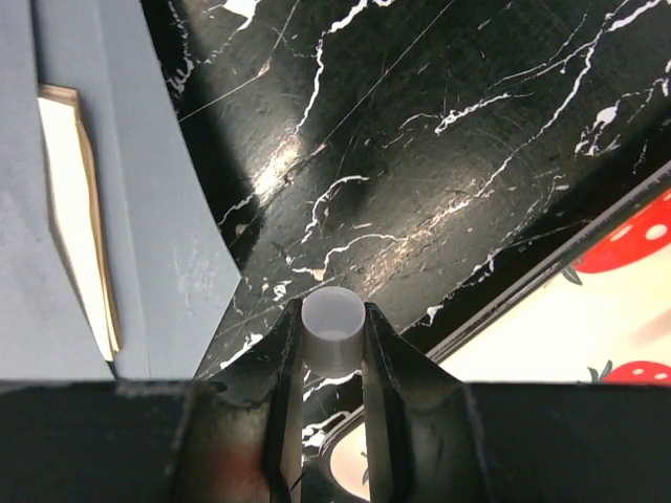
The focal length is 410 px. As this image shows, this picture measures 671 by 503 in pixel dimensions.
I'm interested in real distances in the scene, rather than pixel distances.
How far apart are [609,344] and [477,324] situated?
2.98 inches

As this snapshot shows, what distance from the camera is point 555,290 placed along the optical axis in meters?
0.183

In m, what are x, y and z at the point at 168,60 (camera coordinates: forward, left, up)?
(0.140, 0.059, 0.067)

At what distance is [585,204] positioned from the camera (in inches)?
6.45

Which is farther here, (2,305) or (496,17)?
(2,305)

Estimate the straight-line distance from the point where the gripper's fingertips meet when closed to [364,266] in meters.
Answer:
0.039

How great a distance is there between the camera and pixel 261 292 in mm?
193

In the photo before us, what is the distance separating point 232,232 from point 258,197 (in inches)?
0.83

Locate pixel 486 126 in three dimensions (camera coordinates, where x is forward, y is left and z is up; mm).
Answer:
(149, -54, 47)

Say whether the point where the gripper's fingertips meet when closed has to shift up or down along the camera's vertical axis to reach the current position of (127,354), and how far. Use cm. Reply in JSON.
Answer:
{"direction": "down", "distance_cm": 3.2}

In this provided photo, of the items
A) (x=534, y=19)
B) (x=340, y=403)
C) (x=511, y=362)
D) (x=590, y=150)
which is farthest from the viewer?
(x=340, y=403)

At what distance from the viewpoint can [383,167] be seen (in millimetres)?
158

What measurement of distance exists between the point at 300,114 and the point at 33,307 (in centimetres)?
16.0

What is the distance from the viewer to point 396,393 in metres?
0.069

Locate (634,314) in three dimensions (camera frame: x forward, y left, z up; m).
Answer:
(0.189, -0.138, -0.027)

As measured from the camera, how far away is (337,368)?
0.402 feet

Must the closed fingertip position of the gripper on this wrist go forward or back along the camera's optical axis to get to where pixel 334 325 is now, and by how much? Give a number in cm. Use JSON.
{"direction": "back", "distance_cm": 3.1}

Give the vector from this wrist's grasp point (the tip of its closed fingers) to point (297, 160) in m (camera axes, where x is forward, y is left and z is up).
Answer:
(0.009, 0.015, 0.056)

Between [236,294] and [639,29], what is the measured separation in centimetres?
18.3

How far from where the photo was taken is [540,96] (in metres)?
0.143

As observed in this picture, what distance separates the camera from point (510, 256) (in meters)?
0.178

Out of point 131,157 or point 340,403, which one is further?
point 340,403

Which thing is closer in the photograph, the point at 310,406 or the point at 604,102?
the point at 604,102

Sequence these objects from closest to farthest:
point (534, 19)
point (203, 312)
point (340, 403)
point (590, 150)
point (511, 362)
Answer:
point (534, 19) → point (590, 150) → point (203, 312) → point (511, 362) → point (340, 403)

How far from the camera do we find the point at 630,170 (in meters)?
0.156

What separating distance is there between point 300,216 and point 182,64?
0.069 m

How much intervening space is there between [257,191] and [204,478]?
0.444 feet
